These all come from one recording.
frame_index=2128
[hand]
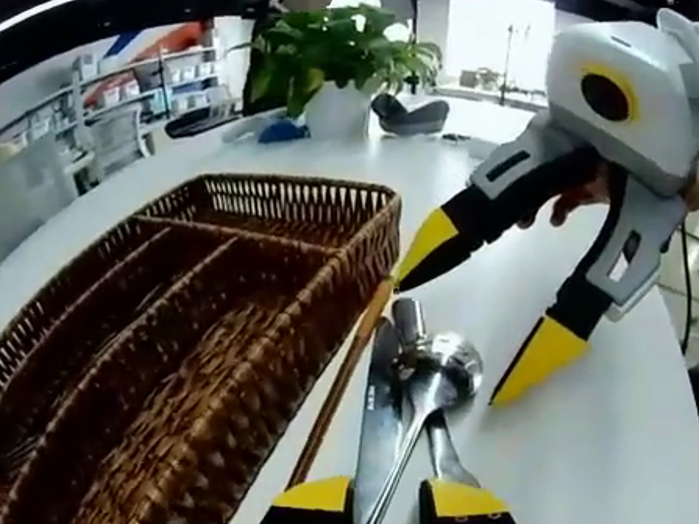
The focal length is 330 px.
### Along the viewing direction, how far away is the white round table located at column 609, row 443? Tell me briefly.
Close to 11.1 cm.

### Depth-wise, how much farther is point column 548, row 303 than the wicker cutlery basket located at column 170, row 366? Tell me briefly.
My estimate is 3.7 cm.

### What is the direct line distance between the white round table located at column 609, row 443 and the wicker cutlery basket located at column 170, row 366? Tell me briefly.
Looks like 25.2 cm.

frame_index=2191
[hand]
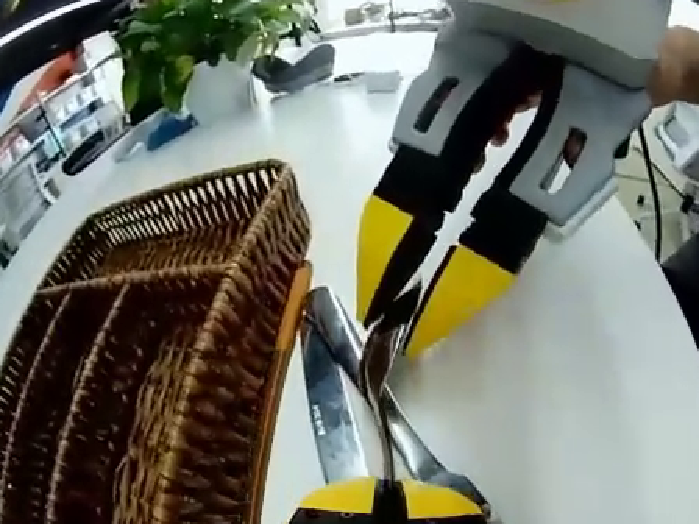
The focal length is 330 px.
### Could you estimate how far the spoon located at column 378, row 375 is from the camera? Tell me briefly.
About 13.0 cm from the camera.

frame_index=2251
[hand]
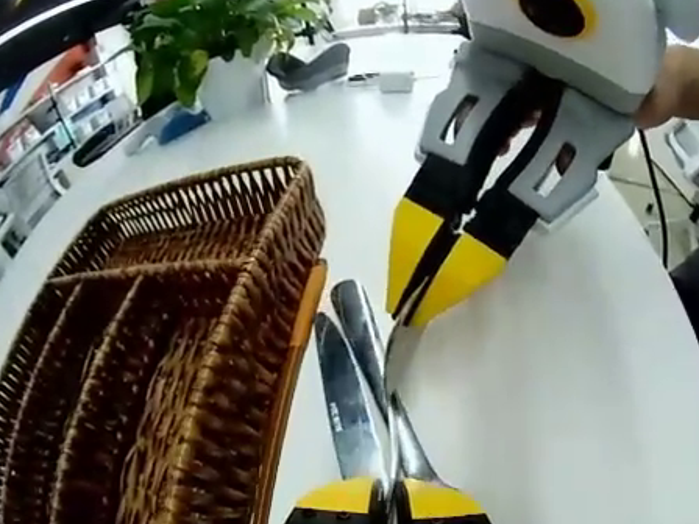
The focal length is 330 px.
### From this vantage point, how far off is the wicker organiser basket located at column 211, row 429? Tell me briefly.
I'd estimate 9.8 cm.

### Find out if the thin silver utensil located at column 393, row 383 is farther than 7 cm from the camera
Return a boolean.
true

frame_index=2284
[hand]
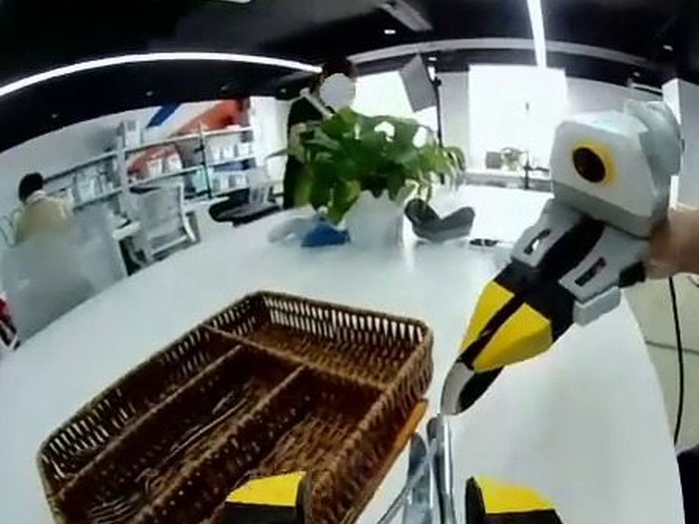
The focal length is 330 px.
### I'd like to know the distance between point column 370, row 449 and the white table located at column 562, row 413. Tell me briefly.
It comes to 17.4 cm.

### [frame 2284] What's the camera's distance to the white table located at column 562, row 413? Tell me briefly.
Estimated at 22.0 cm.

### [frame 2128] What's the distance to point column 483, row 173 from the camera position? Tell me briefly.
Close to 15.7 cm.

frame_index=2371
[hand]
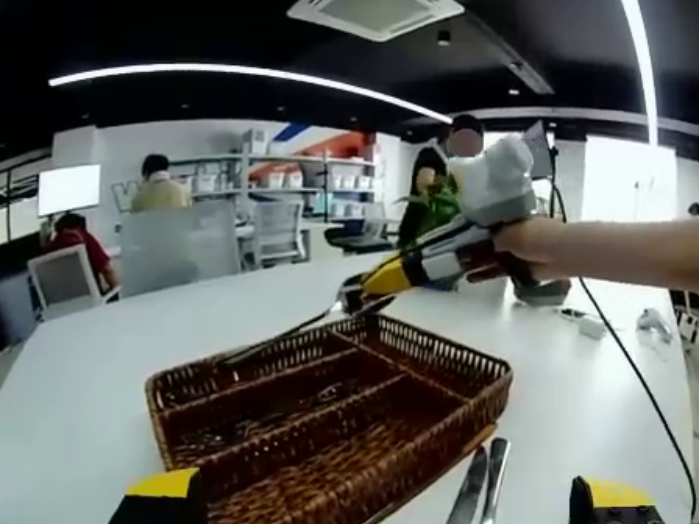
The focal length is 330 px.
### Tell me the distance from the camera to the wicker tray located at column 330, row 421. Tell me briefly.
Roughly 26.8 cm from the viewpoint.

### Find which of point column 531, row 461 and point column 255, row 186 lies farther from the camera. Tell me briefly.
It would be point column 255, row 186.

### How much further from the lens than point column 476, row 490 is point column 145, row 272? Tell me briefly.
About 76.2 cm.

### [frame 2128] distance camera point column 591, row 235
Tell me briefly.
I'd say 29.3 cm.

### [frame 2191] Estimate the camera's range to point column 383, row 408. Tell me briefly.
The depth is 12.8 cm.

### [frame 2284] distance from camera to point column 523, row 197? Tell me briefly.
That's 132.2 cm.

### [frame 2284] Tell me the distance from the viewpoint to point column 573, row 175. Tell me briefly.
Roughly 16.0 cm.

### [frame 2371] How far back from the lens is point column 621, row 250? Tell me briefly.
About 20.5 cm.

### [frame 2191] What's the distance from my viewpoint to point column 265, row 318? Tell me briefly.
I'd estimate 15.7 cm.

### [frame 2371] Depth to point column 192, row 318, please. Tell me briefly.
About 64.4 cm from the camera.

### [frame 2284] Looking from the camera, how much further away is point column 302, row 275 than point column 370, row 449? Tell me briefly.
It's 41.4 cm farther away.

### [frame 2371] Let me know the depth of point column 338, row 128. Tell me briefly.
The depth is 500.9 cm.

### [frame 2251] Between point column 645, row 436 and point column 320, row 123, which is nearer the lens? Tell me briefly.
It's point column 645, row 436.

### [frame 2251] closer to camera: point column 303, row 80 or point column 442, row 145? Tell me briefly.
Point column 442, row 145 is closer to the camera.

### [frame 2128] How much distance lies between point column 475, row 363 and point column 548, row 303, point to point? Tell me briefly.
Around 9.1 cm, point to point.

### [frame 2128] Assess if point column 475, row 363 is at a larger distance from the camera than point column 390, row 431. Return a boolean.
true

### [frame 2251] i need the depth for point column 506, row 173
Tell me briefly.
11.3 cm or so.

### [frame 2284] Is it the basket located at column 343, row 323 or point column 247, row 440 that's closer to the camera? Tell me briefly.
That would be point column 247, row 440.

